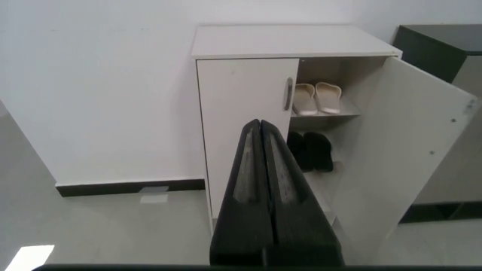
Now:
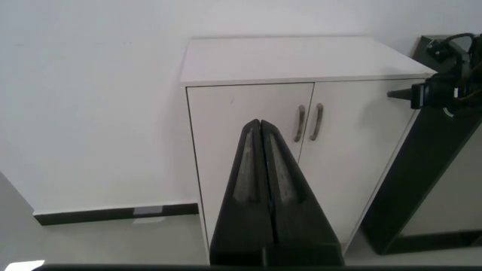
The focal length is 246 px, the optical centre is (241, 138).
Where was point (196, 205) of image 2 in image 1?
[202, 181]
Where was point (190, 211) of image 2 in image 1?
[197, 186]
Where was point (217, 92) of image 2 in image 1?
[221, 65]
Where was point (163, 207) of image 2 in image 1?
[171, 182]
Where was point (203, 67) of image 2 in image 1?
[210, 46]
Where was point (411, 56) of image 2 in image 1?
[391, 42]
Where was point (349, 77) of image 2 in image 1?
[329, 53]
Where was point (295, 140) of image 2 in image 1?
[285, 108]
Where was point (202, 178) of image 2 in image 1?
[208, 143]
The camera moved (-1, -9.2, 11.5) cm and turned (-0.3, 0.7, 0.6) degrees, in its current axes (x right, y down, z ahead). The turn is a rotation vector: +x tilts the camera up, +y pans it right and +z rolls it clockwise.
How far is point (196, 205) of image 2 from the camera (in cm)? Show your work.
In image 1: (202, 181)
Lens distortion: small
With the camera's turn undone = (202, 181) rotated by (0.3, -0.7, -0.6) degrees = (199, 180)
Parallax in y = 180 - 205 = -25 px
Pixels from centre = 180 - 138 = 42 px
Depth = (focal length * move down - pixels from centre * move ahead) / parallax = (246 * (-9.2) - 42 * 11.5) / (-25) = (-2263.2 - 483) / (-25) = -2746.2 / (-25) = 109.8 cm
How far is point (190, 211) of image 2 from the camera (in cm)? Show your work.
In image 1: (197, 186)
Lens distortion: small
With the camera's turn undone = (197, 186) rotated by (0.3, -0.7, -0.6) degrees = (194, 185)
Parallax in y = 185 - 211 = -26 px
Pixels from centre = 185 - 138 = 47 px
Depth = (focal length * move down - pixels from centre * move ahead) / parallax = (246 * (-9.2) - 47 * 11.5) / (-26) = (-2263.2 - 540.5) / (-26) = -2803.7 / (-26) = 107.8 cm
